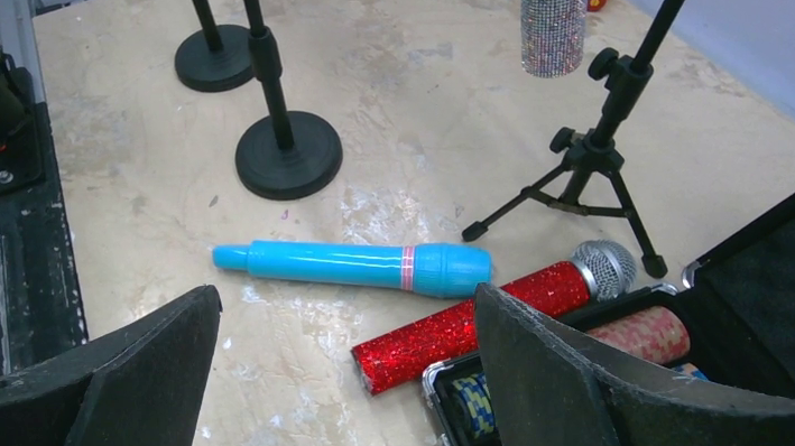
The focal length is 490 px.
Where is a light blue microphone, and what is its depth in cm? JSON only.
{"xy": [438, 269], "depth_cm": 38.1}
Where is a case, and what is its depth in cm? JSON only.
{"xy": [742, 308], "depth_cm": 33.9}
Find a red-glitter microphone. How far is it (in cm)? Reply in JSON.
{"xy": [594, 277], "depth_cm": 36.7}
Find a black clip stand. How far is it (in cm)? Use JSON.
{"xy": [591, 157], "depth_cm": 36.7}
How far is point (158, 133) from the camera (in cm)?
53.5
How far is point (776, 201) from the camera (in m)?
0.439
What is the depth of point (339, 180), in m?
0.484
